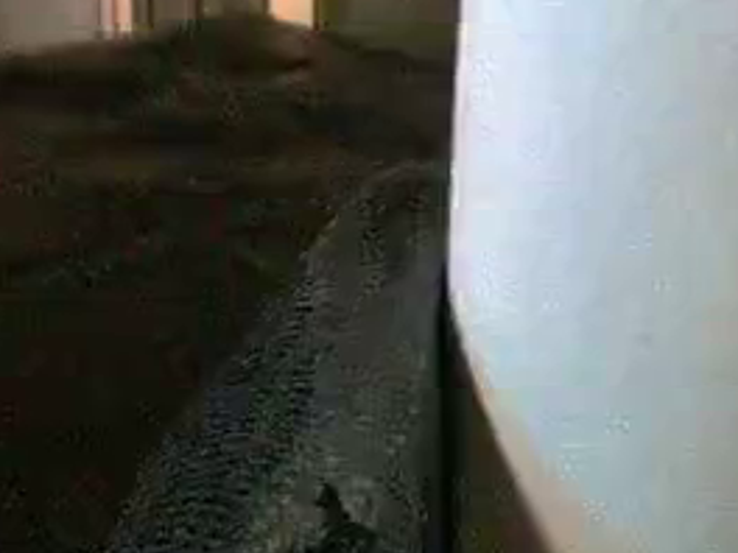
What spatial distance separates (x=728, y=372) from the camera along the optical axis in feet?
0.230

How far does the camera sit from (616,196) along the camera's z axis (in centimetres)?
6.7

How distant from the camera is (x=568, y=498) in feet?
0.255

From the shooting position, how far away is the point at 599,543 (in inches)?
3.09

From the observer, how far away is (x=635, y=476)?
7.5cm

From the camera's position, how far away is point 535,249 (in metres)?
0.072

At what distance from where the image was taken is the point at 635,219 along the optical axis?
0.218 ft

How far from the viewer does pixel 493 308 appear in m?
0.077

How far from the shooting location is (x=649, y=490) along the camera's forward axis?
0.075 m
